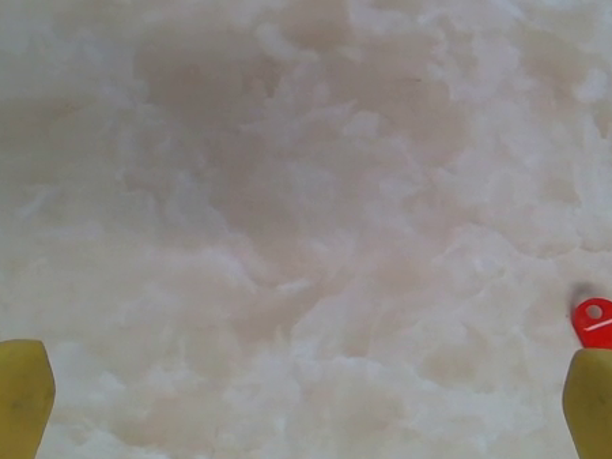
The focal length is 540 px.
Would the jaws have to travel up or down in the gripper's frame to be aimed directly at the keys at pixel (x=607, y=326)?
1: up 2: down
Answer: 2
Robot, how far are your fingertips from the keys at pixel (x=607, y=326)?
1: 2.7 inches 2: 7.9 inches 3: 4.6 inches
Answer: 2
